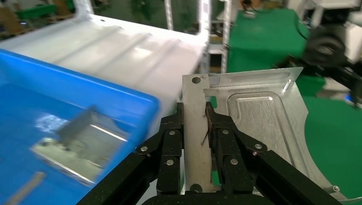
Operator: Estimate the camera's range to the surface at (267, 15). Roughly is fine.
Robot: 1795 millimeters
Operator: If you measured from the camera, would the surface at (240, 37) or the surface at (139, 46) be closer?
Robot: The surface at (139, 46)
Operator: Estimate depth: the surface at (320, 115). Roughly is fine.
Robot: 686 millimeters
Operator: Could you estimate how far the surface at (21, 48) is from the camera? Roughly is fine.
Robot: 518 millimeters
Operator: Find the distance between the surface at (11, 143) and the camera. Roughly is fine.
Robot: 288 millimeters
